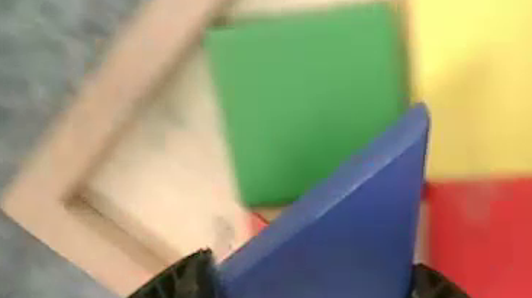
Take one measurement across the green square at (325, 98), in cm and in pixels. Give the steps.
Physical size ≈ 3.8 cm
Endpoints: (221, 120), (408, 81)
Size in the image = √((408 − 221)² + (120 − 81)²) = 191 px
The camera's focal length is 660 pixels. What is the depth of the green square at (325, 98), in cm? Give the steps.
Distance = focal length × physical size ÷ size in the image = 660 × 3.8 ÷ 191 = 13.1 cm
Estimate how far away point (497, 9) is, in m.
0.125
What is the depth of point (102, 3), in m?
0.135
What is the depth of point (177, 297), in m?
0.110
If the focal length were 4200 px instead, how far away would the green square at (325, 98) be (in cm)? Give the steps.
Distance = focal length × physical size ÷ size in the image = 4200 × 3.8 ÷ 191 = 83.6 cm
